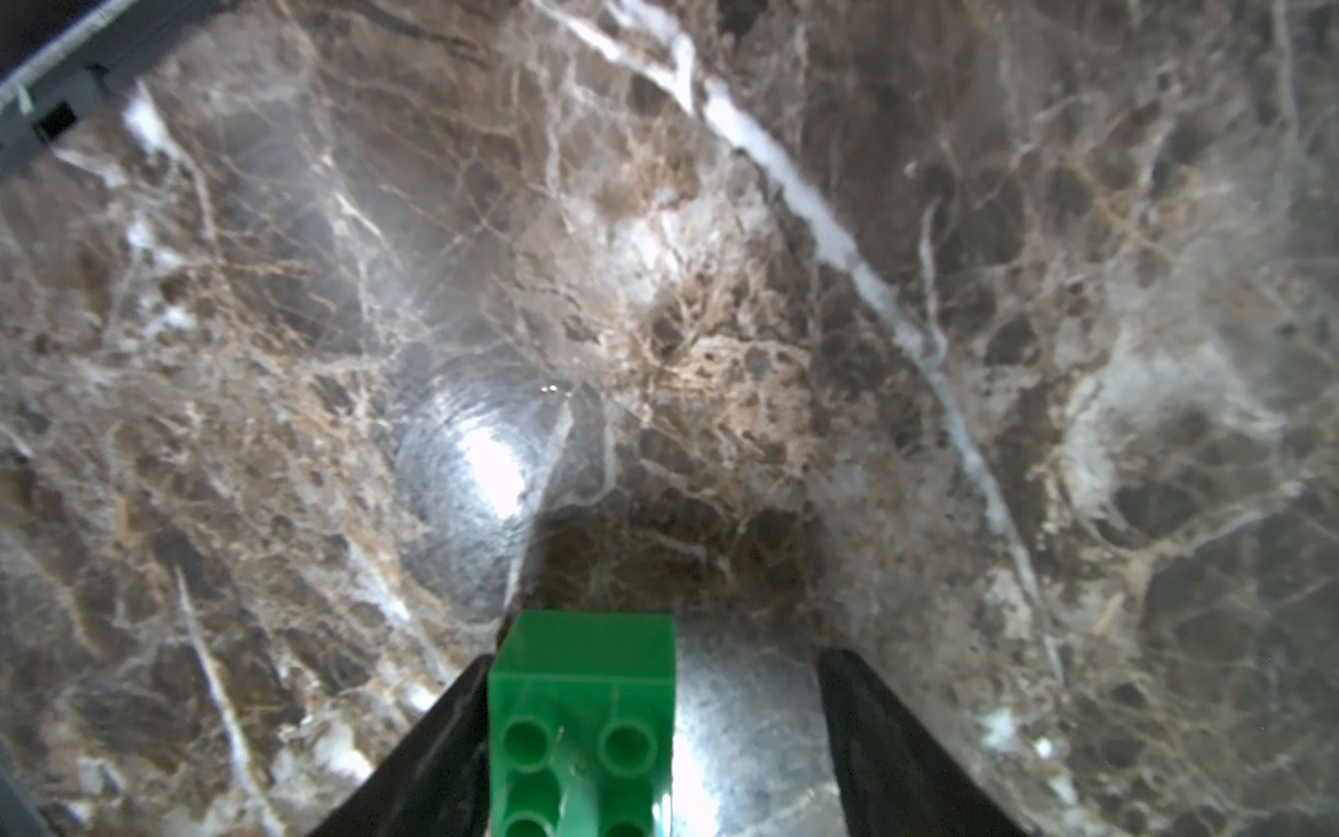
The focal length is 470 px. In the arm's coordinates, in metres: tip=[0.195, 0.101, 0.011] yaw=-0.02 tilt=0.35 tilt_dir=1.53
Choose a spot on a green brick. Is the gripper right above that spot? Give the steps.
Green brick: at (579, 695)
Where the gripper would land: (658, 671)
Offset right in the picture ~ -0.013 m
Offset up in the picture ~ 0.010 m (measured parallel to the ground, though from here the point appears below the landing spot)
Picture right, in the arm's axes = (cos(yaw), sin(yaw)) = (cos(-0.02), sin(-0.02)) = (1.000, -0.020)
Picture up, in the arm's axes = (-sin(yaw), cos(yaw)) = (0.020, 1.000)
Move = offset right * picture right + offset up * picture up = -0.013 * (1.000, -0.020) + 0.010 * (0.020, 1.000) = (-0.013, 0.010) m
New position = tip + move = (0.195, 0.101) + (-0.013, 0.010) = (0.182, 0.111) m
Distance to move = sqrt((-0.013)**2 + 0.010**2) = 0.016 m
Lined up (within 0.02 m)? 0.016 < 0.02, so yes
